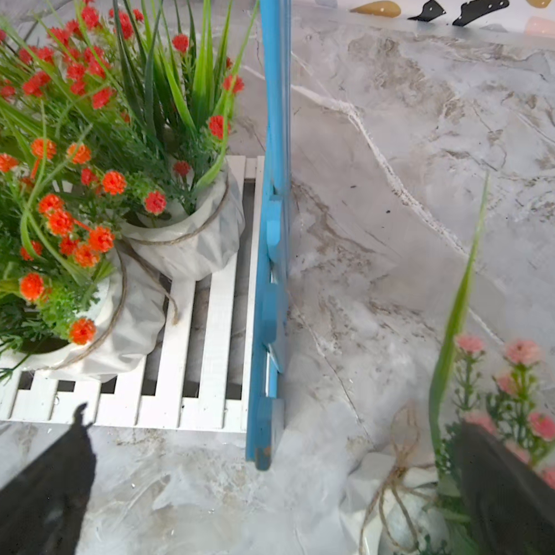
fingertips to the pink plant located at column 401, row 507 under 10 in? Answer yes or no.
Yes
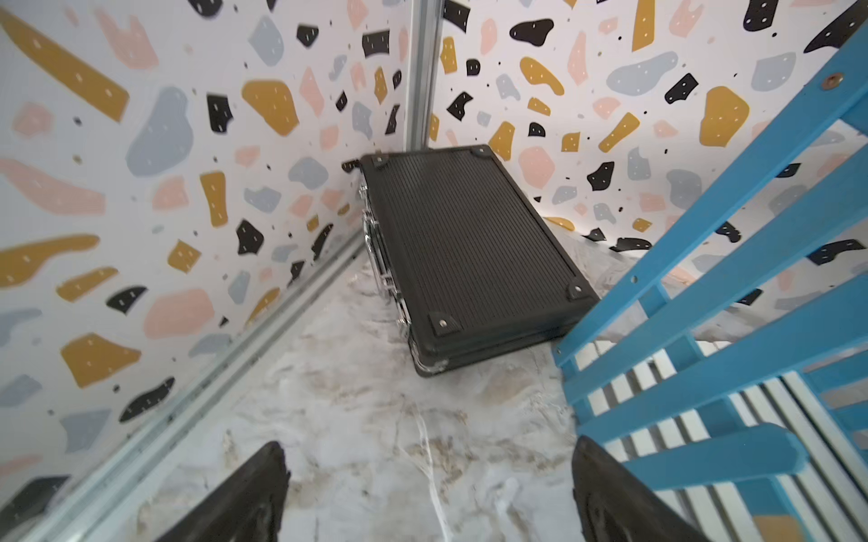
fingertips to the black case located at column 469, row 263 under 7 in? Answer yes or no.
No
